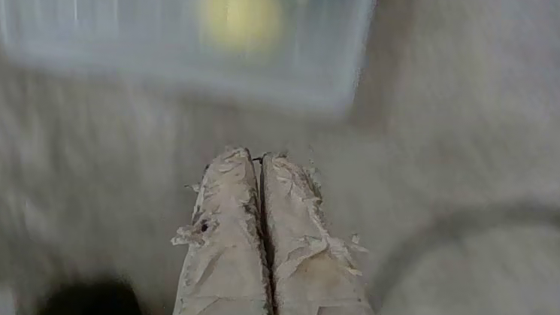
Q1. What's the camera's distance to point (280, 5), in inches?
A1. 13.0

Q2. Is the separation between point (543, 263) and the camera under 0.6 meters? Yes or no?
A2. yes

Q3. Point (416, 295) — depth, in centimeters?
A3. 44.6

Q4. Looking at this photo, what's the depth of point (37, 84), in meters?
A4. 0.458

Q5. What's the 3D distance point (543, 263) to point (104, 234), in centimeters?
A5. 41.2

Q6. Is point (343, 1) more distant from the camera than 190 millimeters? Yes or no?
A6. yes

